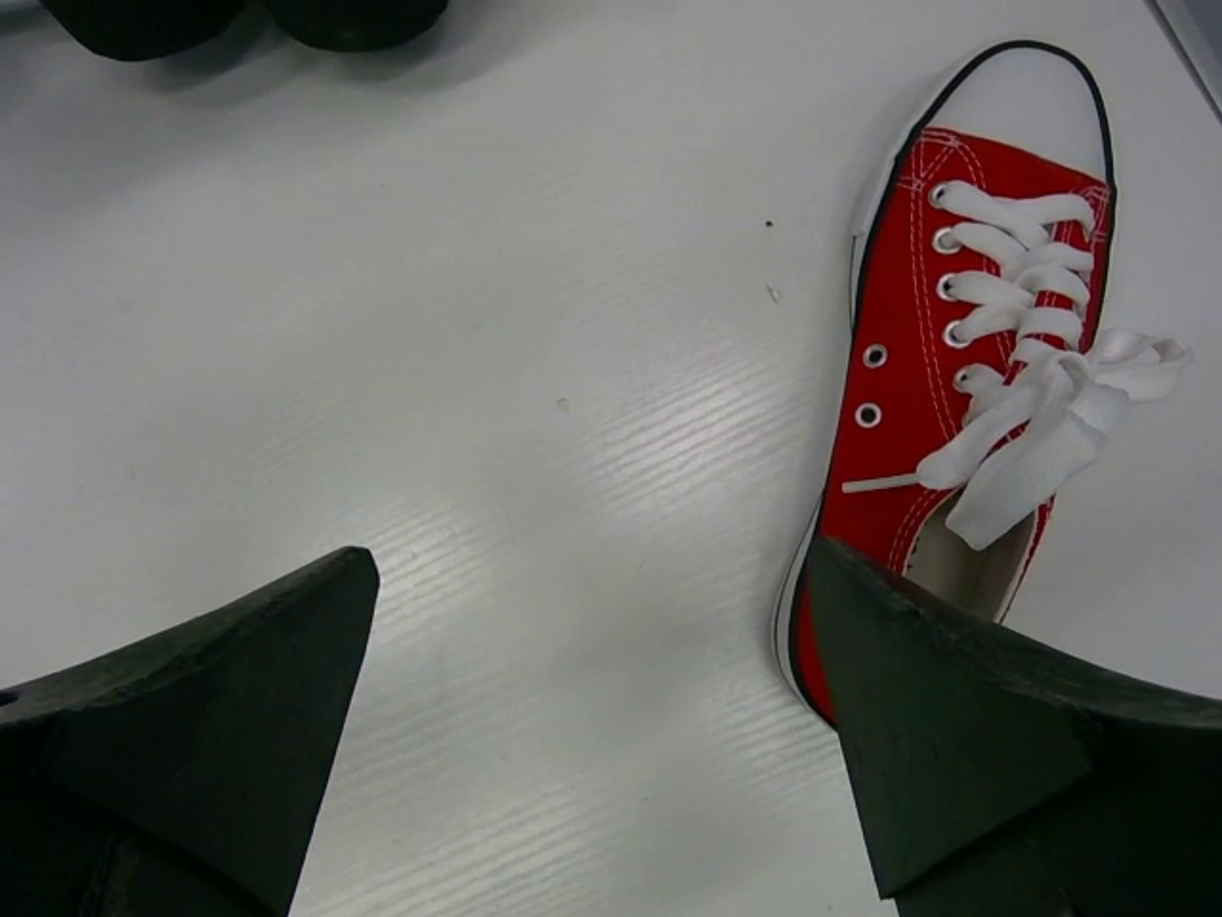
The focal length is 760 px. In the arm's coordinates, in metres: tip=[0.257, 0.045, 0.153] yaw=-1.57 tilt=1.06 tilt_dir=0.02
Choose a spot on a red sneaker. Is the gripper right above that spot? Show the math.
Red sneaker: at (986, 392)
Going straight down, the gripper lands at: (614, 581)
Error right in the picture ~ 0.111 m
Error up in the picture ~ 0.051 m
Picture right, in the arm's axes = (cos(yaw), sin(yaw)) = (cos(-1.57), sin(-1.57)) = (0.001, -1.000)
Picture up, in the arm's axes = (-sin(yaw), cos(yaw)) = (1.000, 0.001)
Move = error right * picture right + error up * picture up = 0.111 * (0.001, -1.000) + 0.051 * (1.000, 0.001) = (0.051, -0.111) m
Goal = tip + move = (0.257, 0.045) + (0.051, -0.111) = (0.308, -0.066) m
Length of the move = sqrt(0.051**2 + (-0.111)**2) = 0.122 m
Lined up (within 0.02 m)? 0.122 >= 0.02, so no
